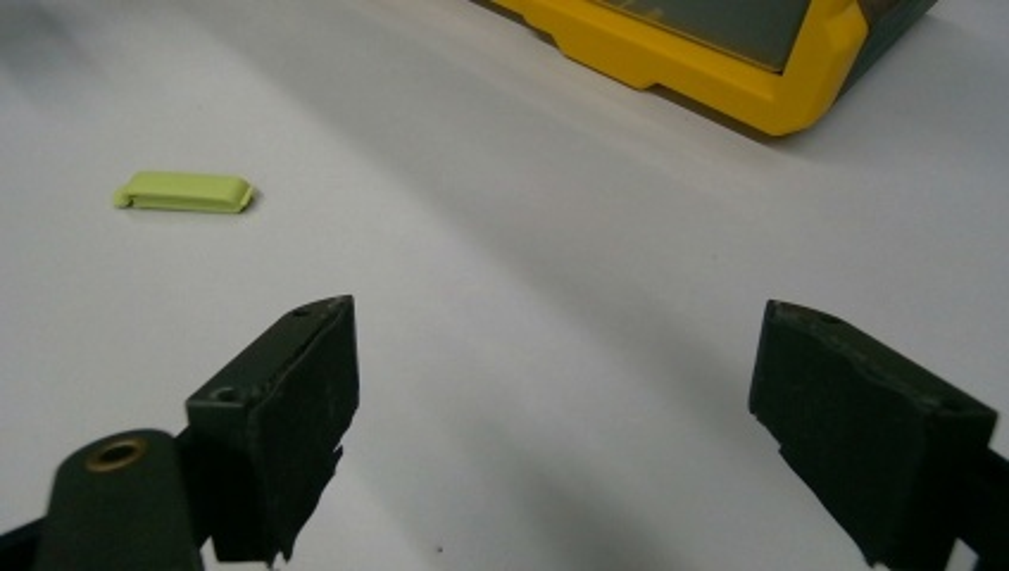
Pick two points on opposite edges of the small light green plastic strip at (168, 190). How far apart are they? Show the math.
Real size ~ 5.9 cm
Opposite edges: (120, 188), (251, 196)
Size in the image = sqrt((251 - 120)**2 + (196 - 188)**2) = 131 px
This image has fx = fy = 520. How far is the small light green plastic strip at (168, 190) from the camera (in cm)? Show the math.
Distance from the camera = focal length * real size / size in the image = 520 * 5.9 / 131 = 23.4 cm
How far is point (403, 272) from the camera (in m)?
0.20
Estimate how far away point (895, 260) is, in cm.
17.7
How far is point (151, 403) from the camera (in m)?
0.18
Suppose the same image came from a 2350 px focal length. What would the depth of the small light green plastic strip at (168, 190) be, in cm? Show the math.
Distance from the camera = focal length * real size / size in the image = 2350 * 5.9 / 131 = 105.8 cm
